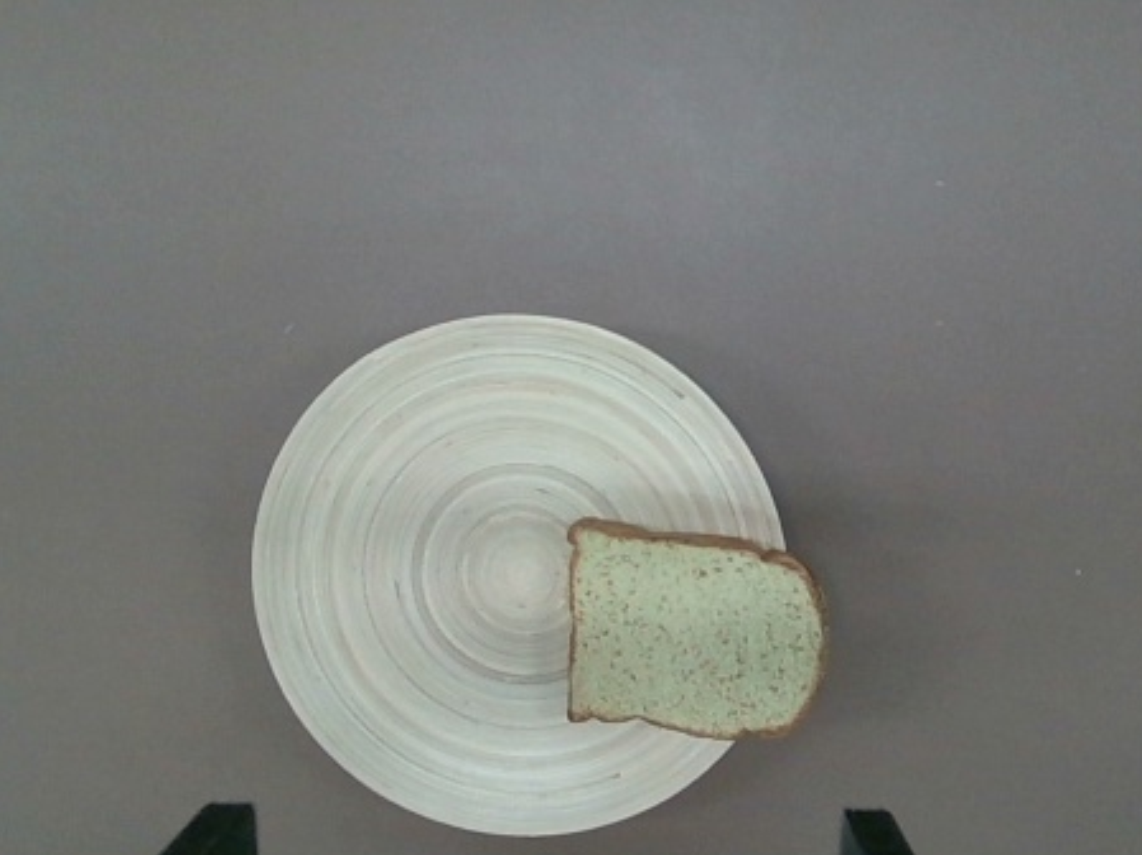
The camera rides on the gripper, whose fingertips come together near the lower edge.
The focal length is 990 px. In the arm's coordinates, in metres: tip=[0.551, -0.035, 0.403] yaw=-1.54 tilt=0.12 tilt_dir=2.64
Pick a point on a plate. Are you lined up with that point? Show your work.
Plate: at (431, 484)
Going straight down, the gripper lands at: (638, 437)
Offset right in the picture: about -0.119 m
Offset up in the picture: about -0.027 m
Picture right, in the arm's axes = (cos(yaw), sin(yaw)) = (cos(-1.54), sin(-1.54)) = (0.031, -1.000)
Picture up, in the arm's axes = (-sin(yaw), cos(yaw)) = (1.000, 0.031)
Move = offset right * picture right + offset up * picture up = -0.119 * (0.031, -1.000) + (-0.027) * (1.000, 0.031) = (-0.031, 0.118) m
Goal = tip + move = (0.551, -0.035) + (-0.031, 0.118) = (0.520, 0.083) m
Length of the move = sqrt((-0.031)^2 + 0.118^2) = 0.122 m
Lined up (within 0.02 m)? 0.122 >= 0.02, so no
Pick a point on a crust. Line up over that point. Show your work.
Crust: at (588, 522)
Going straight down, the gripper lands at: (638, 437)
Offset right in the picture: about -0.029 m
Offset up in the picture: about -0.048 m
Picture right, in the arm's axes = (cos(yaw), sin(yaw)) = (cos(-1.54), sin(-1.54)) = (0.031, -1.000)
Picture up, in the arm's axes = (-sin(yaw), cos(yaw)) = (1.000, 0.031)
Move = offset right * picture right + offset up * picture up = -0.029 * (0.031, -1.000) + (-0.048) * (1.000, 0.031) = (-0.049, 0.028) m
Goal = tip + move = (0.551, -0.035) + (-0.049, 0.028) = (0.502, -0.007) m
Length of the move = sqrt((-0.049)^2 + 0.028^2) = 0.056 m
Lined up already (within 0.02 m)? 0.056 >= 0.02, so no
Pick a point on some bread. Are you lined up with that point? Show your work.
Bread: at (700, 629)
Going straight down, the gripper lands at: (638, 437)
Offset right in the picture: about 0.033 m
Offset up in the picture: about -0.100 m
Picture right, in the arm's axes = (cos(yaw), sin(yaw)) = (cos(-1.54), sin(-1.54)) = (0.031, -1.000)
Picture up, in the arm's axes = (-sin(yaw), cos(yaw)) = (1.000, 0.031)
Move = offset right * picture right + offset up * picture up = 0.033 * (0.031, -1.000) + (-0.100) * (1.000, 0.031) = (-0.099, -0.036) m
Goal = tip + move = (0.551, -0.035) + (-0.099, -0.036) = (0.452, -0.071) m
Length of the move = sqrt((-0.099)^2 + (-0.036)^2) = 0.105 m
Lined up (within 0.02 m)? 0.105 >= 0.02, so no
